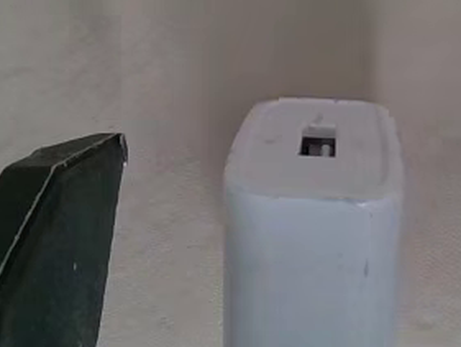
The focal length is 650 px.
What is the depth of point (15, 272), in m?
0.06
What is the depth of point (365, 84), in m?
0.11
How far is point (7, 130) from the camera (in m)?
0.12
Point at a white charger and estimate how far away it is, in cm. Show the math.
Pixel: (312, 259)
Endpoints: (223, 282), (397, 282)
Span in the image = 397 − 223 = 174 px
True span ≈ 2.2 cm
Distance from the camera = focal length × true span ÷ span in the image = 650 × 2.2 ÷ 174 = 8.2 cm
